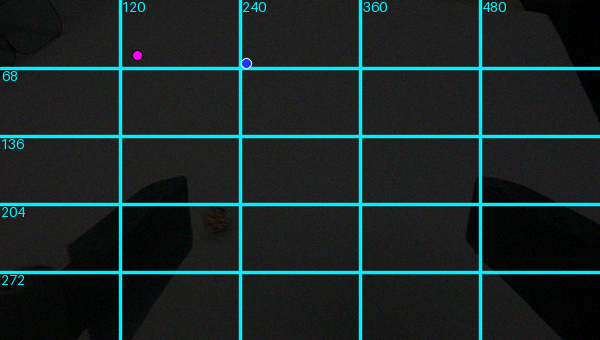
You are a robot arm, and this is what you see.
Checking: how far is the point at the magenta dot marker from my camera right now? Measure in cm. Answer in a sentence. The camera sees the point at the magenta dot marker at a depth of 29.2cm.
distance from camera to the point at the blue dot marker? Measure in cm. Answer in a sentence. The distance from the camera to the point at the blue dot marker comes out to 27.7cm.
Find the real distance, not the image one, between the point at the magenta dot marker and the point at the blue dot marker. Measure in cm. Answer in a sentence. A string stretched from the point at the magenta dot marker to the point at the blue dot marker would measure 10.9cm.
